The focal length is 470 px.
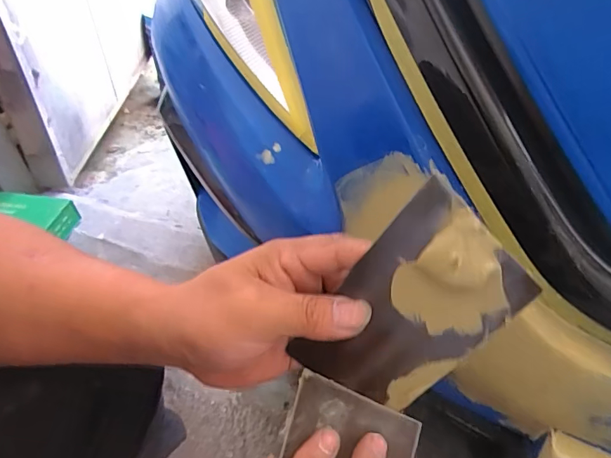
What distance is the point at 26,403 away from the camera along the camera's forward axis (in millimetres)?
337

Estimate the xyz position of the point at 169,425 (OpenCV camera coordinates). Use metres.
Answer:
(-0.140, 0.203, 0.493)

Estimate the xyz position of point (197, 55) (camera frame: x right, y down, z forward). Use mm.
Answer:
(-118, -189, 520)

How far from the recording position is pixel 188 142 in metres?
0.585

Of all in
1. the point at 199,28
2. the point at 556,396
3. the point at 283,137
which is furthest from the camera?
the point at 199,28

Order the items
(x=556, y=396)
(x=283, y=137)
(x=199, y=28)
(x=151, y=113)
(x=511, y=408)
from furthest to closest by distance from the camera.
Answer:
1. (x=151, y=113)
2. (x=199, y=28)
3. (x=283, y=137)
4. (x=511, y=408)
5. (x=556, y=396)

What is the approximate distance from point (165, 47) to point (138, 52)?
129.3 cm

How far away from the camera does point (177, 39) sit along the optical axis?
554mm

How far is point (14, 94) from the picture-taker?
1.056 meters

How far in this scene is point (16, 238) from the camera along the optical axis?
0.311m

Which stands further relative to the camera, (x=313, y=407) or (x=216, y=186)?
(x=216, y=186)

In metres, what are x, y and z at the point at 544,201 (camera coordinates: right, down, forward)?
(0.150, -0.017, 0.284)

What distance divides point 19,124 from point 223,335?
3.631 ft

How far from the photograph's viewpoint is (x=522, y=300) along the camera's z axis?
214 millimetres

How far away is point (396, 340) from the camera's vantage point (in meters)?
0.247

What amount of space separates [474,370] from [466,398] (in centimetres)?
5.7

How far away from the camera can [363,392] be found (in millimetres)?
268

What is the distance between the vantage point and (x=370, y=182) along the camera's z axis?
0.355m

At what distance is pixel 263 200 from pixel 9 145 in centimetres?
96.8

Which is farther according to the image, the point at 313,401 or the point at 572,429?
the point at 572,429

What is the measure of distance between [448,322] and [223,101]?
33.7 centimetres

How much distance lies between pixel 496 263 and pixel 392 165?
144 mm

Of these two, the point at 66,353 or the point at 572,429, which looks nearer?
the point at 66,353
